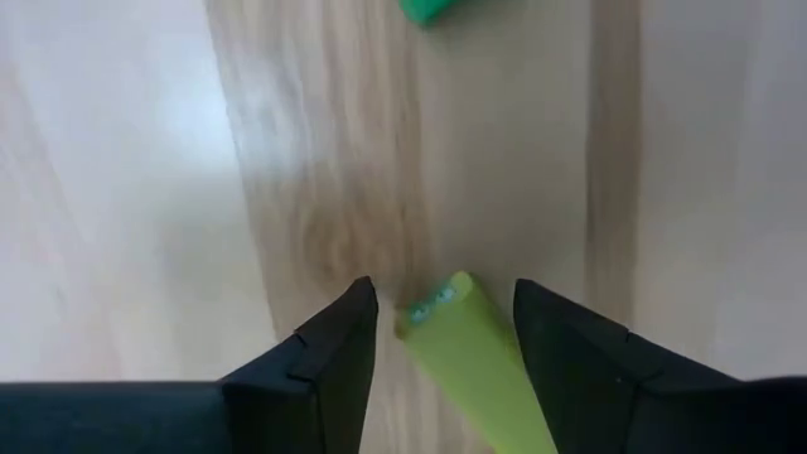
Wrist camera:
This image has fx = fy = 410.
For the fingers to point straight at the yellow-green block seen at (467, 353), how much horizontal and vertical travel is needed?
right by 0.6 cm; down by 1.4 cm
